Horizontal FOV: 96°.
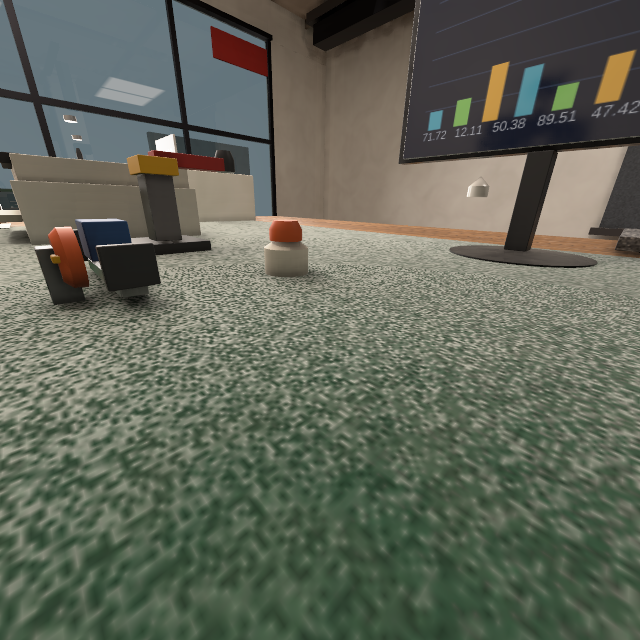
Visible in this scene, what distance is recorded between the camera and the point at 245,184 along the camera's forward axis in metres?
1.840

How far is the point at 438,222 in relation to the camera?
356.6 centimetres

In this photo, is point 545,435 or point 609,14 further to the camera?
point 609,14

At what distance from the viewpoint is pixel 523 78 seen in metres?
0.637

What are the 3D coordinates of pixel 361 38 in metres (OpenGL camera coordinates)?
(0.530, 3.594, -3.680)

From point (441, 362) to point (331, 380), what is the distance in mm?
93

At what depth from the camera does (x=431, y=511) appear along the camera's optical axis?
118 mm

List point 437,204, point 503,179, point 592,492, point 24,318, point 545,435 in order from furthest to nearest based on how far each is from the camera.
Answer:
1. point 437,204
2. point 503,179
3. point 24,318
4. point 545,435
5. point 592,492

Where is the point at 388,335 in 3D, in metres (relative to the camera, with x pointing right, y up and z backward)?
(0.065, -0.015, -0.275)

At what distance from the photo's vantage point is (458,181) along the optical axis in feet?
10.806

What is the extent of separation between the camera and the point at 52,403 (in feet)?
0.574

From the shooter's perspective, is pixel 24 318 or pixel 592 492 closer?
pixel 592 492

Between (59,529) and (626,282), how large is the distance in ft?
2.446

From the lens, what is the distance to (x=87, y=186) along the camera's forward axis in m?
0.796

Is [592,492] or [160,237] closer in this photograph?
[592,492]

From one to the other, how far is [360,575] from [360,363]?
140mm

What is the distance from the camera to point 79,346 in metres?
0.243

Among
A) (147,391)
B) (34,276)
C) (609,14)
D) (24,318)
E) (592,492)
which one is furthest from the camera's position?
(609,14)

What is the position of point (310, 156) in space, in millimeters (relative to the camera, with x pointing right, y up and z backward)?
(-145, 2487, -4384)

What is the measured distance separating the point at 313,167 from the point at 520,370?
4.901m

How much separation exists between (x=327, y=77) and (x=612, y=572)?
17.834 ft

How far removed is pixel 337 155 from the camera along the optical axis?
4.386 m

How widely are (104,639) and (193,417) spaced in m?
0.092
